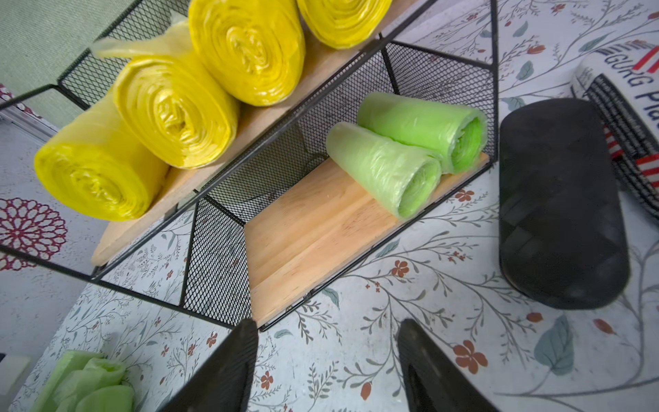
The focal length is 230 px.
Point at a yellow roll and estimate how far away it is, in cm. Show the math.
Pixel: (248, 37)
Opposite edges: (197, 53), (304, 53)
Apparent size = 304 - 197 = 107 px
Real size: about 4.8 cm
Distance = focal length * real size / apparent size = 230 * 4.8 / 107 = 10.3 cm
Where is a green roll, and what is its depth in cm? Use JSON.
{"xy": [396, 170], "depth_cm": 20.2}
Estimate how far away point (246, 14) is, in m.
0.096
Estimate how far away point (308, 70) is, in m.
0.126
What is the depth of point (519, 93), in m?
0.252
